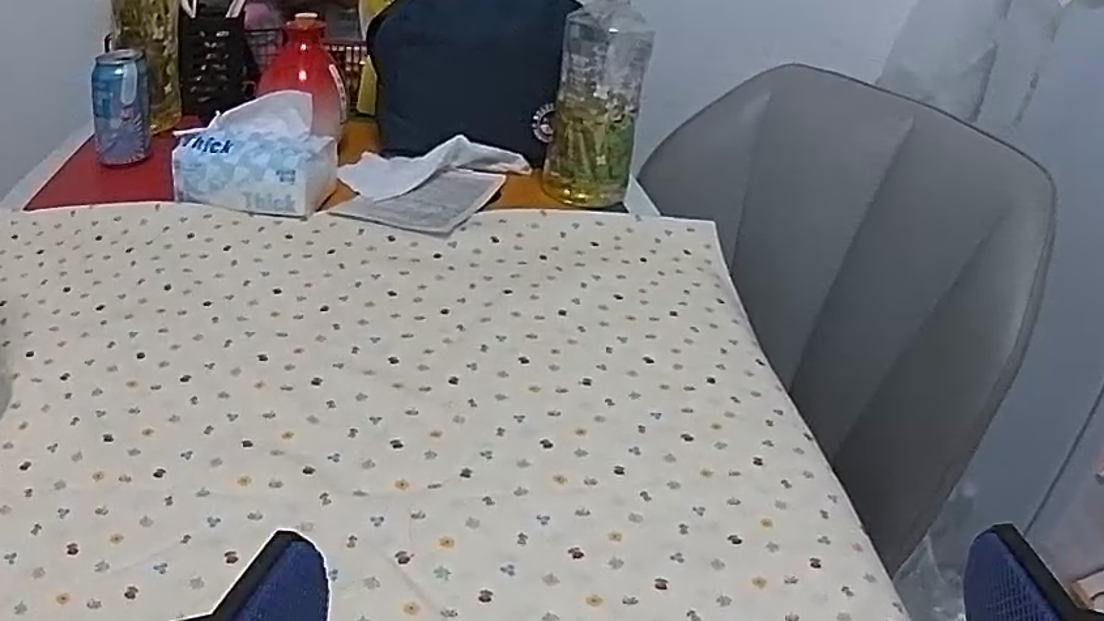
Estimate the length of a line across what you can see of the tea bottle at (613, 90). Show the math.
Real size ~ 7.8 cm
Opposite edges: (562, 81), (642, 96)
Size in the image = sqrt((642 - 562)**2 + (96 - 81)**2) = 81 px
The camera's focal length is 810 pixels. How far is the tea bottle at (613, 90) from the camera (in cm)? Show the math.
Depth = focal length * real size / size in the image = 810 * 7.8 / 81 = 78.0 cm
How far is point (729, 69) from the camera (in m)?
1.221
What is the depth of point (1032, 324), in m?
0.665
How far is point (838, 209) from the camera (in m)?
0.851
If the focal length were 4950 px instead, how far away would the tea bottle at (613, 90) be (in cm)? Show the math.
Depth = focal length * real size / size in the image = 4950 * 7.8 / 81 = 476.7 cm
